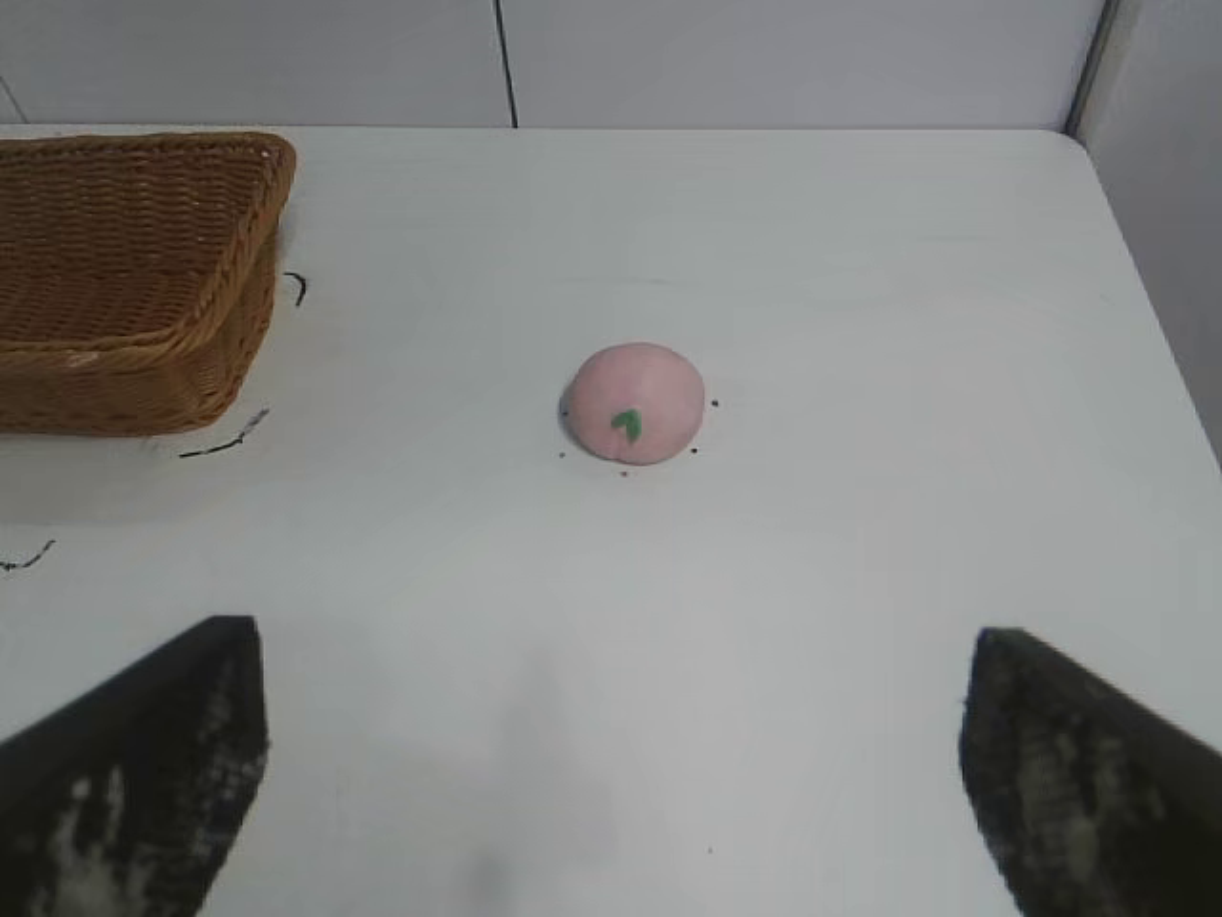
Let me know the depth of the peach.

46.1 cm

Test: the peach width greater than 10 cm?

No

